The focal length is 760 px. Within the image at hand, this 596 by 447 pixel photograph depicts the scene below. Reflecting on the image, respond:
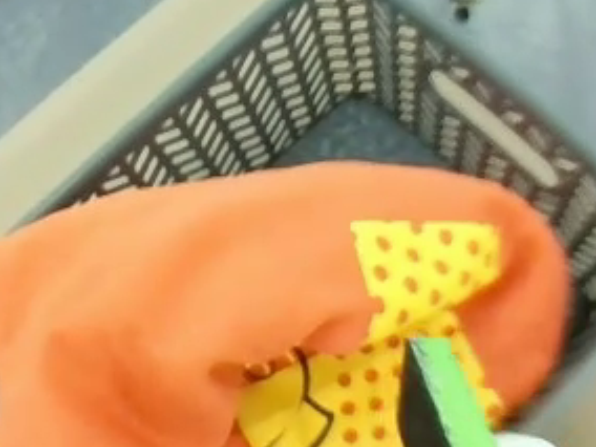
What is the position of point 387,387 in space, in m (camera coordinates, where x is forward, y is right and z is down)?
(0.320, 0.039, 0.070)

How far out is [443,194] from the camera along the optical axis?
28.8 cm

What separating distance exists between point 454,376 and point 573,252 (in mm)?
281

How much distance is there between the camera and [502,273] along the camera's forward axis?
303 millimetres

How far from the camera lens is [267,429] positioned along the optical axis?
1.052 ft

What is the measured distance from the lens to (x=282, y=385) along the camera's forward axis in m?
0.33

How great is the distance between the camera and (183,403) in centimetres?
25.3

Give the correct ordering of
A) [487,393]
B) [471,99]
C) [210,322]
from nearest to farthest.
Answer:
1. [210,322]
2. [487,393]
3. [471,99]

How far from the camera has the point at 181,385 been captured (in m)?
0.25

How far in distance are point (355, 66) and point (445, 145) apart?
0.228 ft

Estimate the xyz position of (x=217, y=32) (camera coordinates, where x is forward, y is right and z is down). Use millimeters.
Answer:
(504, -54, -129)

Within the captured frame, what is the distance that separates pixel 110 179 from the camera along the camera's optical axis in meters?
0.36

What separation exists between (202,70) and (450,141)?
0.15 meters

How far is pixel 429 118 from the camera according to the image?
0.42m

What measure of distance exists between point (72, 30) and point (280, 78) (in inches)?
52.60

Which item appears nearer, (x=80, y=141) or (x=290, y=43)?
(x=290, y=43)

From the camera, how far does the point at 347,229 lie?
268mm

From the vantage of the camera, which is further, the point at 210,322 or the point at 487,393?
the point at 487,393

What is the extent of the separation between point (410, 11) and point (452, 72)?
3.6 cm

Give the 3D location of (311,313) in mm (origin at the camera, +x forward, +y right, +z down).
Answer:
(249, 5, 29)

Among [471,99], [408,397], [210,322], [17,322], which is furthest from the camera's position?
[471,99]

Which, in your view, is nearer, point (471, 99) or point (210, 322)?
point (210, 322)

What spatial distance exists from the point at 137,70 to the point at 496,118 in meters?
0.26
